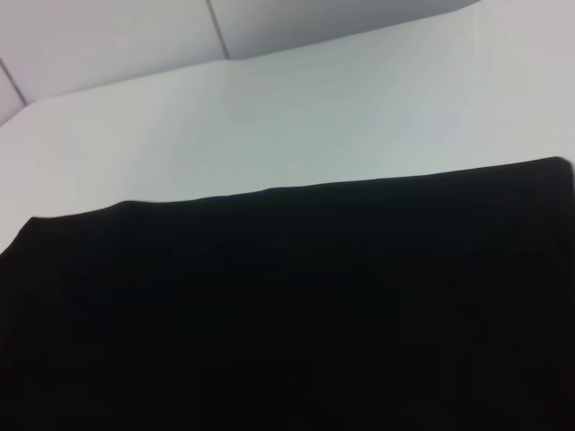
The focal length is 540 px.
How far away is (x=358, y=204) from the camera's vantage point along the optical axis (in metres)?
0.441

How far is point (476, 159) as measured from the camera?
0.452 meters

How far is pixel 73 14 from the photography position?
2.865ft

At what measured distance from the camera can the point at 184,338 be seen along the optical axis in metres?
0.378

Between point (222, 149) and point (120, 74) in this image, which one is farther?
point (120, 74)

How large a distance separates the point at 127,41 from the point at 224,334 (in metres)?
0.671

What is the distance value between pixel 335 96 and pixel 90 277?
1.114 ft

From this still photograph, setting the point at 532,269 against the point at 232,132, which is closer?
the point at 532,269

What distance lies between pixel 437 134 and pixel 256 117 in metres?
0.238

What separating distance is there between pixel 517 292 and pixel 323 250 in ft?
0.455

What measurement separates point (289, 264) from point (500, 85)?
29.9 cm

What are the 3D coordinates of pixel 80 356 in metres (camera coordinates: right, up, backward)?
(-0.153, -0.100, -0.395)

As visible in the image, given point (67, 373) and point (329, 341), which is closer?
point (329, 341)

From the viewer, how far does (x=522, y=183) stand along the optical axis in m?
0.406

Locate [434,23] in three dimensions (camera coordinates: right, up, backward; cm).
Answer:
(19.1, 26.2, -74.1)

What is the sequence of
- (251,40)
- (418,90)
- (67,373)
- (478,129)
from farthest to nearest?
(251,40)
(418,90)
(478,129)
(67,373)

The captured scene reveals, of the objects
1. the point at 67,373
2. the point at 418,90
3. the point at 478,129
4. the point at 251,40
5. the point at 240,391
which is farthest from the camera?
the point at 251,40

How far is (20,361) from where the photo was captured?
0.410 metres

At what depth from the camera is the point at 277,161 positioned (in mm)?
553

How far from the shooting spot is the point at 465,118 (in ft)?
1.679

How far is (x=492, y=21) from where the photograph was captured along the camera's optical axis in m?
0.682

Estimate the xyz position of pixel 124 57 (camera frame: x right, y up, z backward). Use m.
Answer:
(-0.278, 0.265, -0.906)

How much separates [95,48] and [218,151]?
1.412 feet
